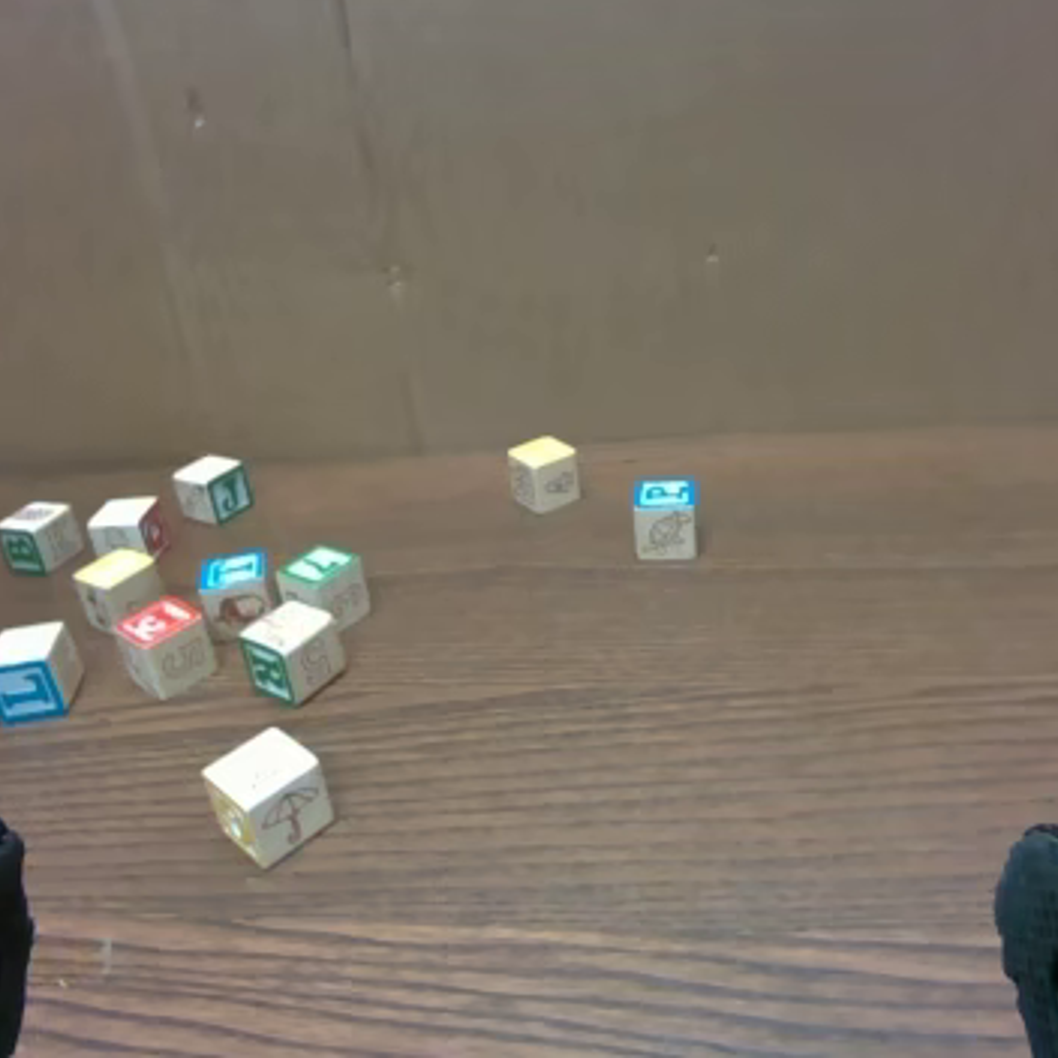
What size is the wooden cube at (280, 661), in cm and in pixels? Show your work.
Actual size ≈ 4.4 cm
Endpoints: (250, 680), (334, 628)
Size in the image = √((334 − 250)² + (680 − 628)²) = 99 px
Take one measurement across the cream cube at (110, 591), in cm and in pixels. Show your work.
Actual size ≈ 3.9 cm
Endpoints: (84, 606), (154, 566)
Size in the image = √((154 − 84)² + (606 − 566)²) = 81 px
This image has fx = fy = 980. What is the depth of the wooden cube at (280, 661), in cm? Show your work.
Distance from the camera = focal length × actual size / size in the image = 980 × 4.4 / 99 = 43.6 cm
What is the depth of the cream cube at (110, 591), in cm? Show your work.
Distance from the camera = focal length × actual size / size in the image = 980 × 3.9 / 81 = 47.2 cm
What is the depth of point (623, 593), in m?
0.47
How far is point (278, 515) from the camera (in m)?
0.59
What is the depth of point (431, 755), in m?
0.38
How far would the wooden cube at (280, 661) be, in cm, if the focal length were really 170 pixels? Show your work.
Distance from the camera = focal length × actual size / size in the image = 170 × 4.4 / 99 = 7.6 cm
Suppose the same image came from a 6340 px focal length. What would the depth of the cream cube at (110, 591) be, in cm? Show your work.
Distance from the camera = focal length × actual size / size in the image = 6340 × 3.9 / 81 = 305.3 cm
